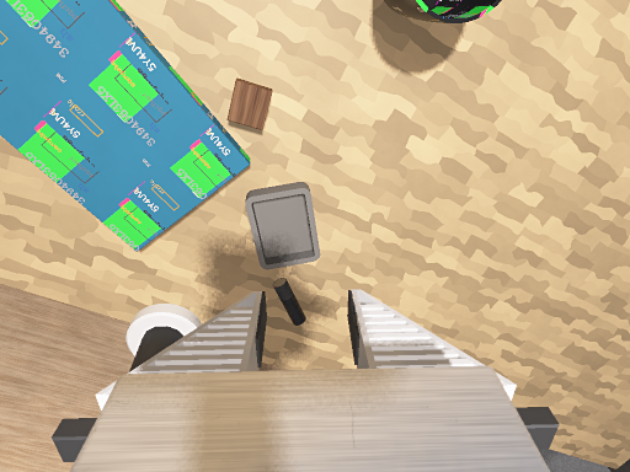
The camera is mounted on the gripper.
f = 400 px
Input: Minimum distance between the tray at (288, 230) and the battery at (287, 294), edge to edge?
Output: approximately 2.5 centimeters
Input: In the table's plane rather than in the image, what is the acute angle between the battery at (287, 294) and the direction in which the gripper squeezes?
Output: approximately 69°
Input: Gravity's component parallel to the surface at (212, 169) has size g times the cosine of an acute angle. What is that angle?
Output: approximately 90°
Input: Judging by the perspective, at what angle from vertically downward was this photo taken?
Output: approximately 29°
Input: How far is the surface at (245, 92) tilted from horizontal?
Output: approximately 0°
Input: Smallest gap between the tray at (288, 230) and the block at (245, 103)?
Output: approximately 6.5 centimeters
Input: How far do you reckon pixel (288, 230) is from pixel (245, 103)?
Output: approximately 15.0 centimeters
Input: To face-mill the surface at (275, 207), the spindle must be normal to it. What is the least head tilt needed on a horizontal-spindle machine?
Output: approximately 90°
